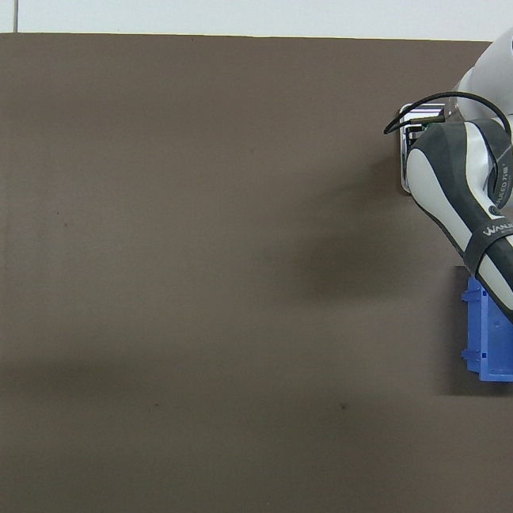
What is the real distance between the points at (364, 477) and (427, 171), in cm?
49.3
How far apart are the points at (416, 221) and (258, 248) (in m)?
0.26
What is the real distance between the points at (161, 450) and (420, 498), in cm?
40.1
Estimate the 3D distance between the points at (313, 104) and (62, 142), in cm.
41.2
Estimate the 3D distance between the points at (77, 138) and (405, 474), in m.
0.74
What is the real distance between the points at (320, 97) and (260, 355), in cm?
42.6
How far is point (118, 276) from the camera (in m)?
0.85
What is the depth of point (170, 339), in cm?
84.6
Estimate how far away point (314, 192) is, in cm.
86.9
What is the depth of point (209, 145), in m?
0.88
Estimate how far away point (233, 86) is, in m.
0.88
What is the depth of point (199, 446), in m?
0.83
